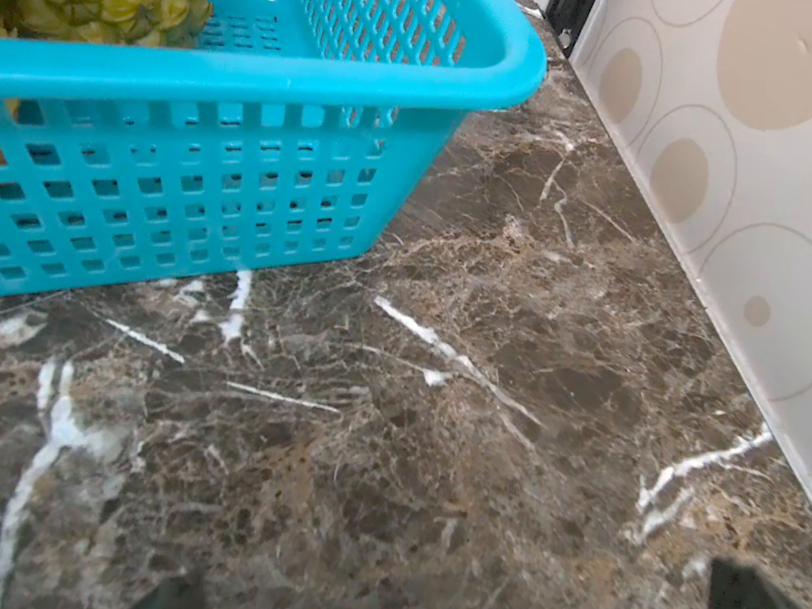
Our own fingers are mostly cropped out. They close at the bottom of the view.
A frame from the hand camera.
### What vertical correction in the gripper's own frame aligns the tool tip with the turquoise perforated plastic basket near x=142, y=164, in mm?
up 54

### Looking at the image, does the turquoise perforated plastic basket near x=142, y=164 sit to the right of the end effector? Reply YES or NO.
NO.

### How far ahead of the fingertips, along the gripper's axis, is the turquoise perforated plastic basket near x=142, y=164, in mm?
79

